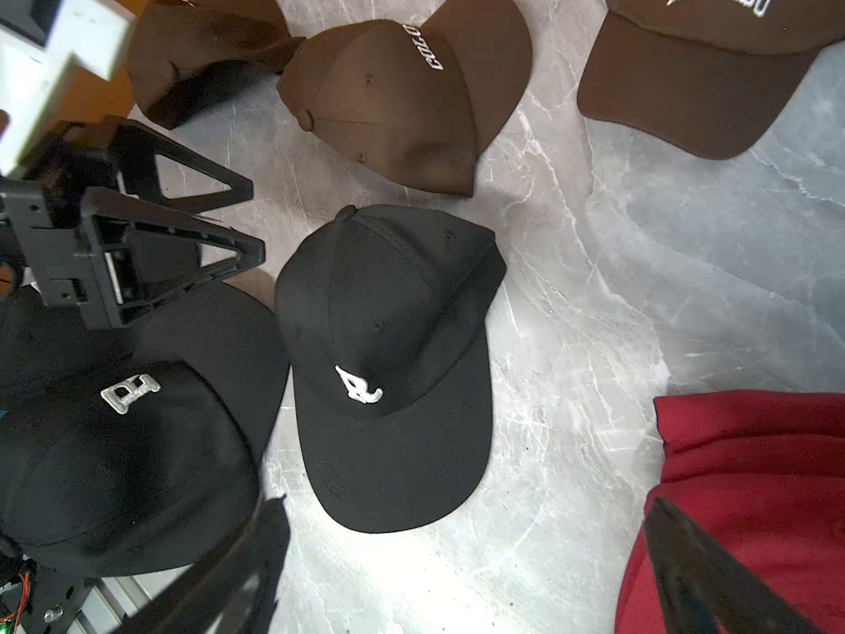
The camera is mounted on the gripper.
required lateral move for the brown cap seen at (406, 96) ... left
the brown cap seen at (406, 96) vertical offset from gripper line, gripper frame (cm; use signs: + is down) ... -10.2
distance camera to the brown cap seen at (406, 96) (cm) ... 29.2
